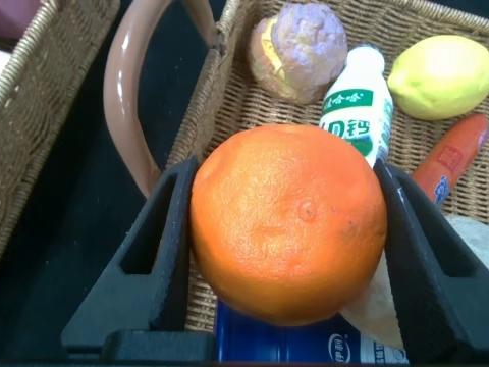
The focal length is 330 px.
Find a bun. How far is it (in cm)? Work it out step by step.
Pixel: (300, 46)
Endpoints: (262, 20), (335, 78)
Size in the image = √((335 − 262)² + (78 − 20)²) = 93 px
Real size ≈ 7.1 cm
Depth = focal length × real size / size in the image = 330 × 7.1 / 93 = 25.2 cm
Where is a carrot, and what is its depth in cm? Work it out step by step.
Pixel: (450, 158)
Endpoints: (438, 142), (468, 165)
Size in the image = √((468 − 438)² + (165 − 142)²) = 38 px
Real size ≈ 2.8 cm
Depth = focal length × real size / size in the image = 330 × 2.8 / 38 = 24.3 cm
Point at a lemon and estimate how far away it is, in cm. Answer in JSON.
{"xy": [442, 74], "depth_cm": 24.4}
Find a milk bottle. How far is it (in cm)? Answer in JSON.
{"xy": [356, 102], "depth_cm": 23.0}
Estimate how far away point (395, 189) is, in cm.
11.0
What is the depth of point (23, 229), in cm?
21.4
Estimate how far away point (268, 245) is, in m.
0.09
